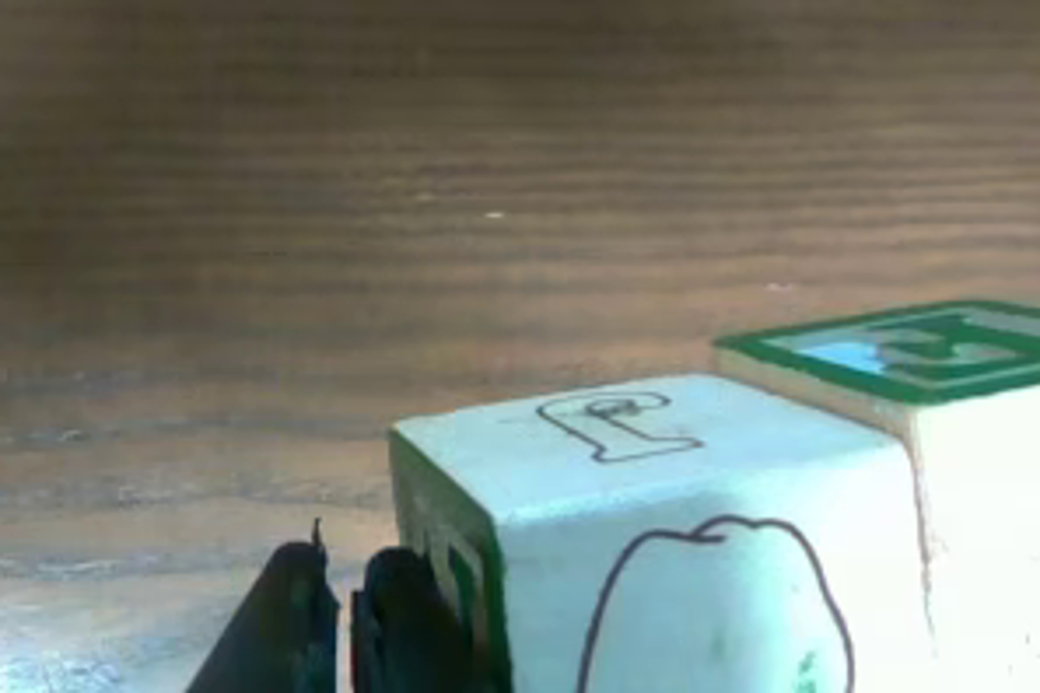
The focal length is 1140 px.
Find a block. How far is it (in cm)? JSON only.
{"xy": [660, 523], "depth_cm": 7.4}
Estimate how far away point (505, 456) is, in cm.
8.5
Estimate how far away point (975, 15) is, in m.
0.24
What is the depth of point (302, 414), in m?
0.19
